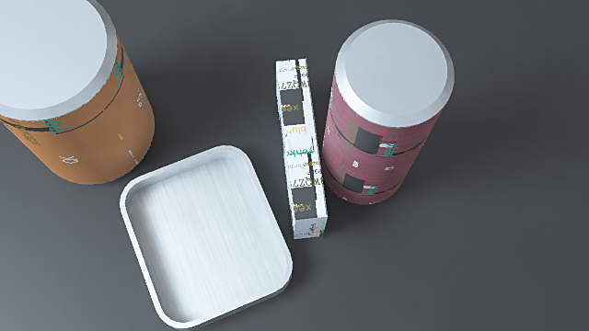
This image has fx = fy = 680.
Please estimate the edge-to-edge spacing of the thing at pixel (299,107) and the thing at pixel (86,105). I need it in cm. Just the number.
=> 8
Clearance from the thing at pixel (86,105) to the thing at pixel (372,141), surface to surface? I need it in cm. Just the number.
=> 11
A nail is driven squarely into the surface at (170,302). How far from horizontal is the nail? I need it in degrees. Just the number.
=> 90
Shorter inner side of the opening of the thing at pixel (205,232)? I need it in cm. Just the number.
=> 8
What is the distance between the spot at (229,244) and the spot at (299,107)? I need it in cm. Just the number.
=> 9
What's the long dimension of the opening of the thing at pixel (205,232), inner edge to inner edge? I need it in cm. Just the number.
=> 9
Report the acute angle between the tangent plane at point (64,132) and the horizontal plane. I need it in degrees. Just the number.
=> 90
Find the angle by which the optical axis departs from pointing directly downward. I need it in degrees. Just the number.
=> 19
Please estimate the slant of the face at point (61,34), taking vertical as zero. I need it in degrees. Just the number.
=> 90
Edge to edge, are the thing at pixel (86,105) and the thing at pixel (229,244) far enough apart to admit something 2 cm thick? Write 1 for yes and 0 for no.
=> 0
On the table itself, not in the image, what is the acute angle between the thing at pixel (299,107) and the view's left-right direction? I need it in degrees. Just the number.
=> 83
